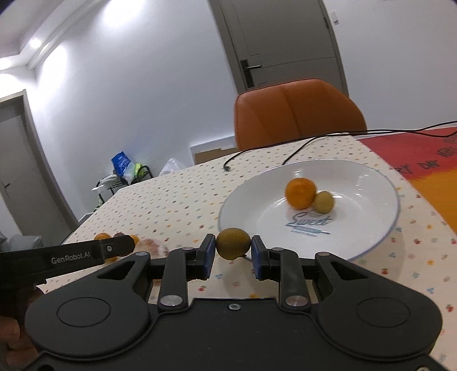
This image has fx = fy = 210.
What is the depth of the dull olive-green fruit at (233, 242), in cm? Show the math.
True span ≈ 2.1 cm
Opposite edges: (233, 227), (233, 259)
Span in pixels = 259 − 227 = 32 px
Distance = focal length × true span / span in pixels = 210 × 2.1 / 32 = 13.8 cm
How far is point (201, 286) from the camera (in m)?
0.20
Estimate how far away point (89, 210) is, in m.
2.33
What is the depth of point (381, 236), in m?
0.14
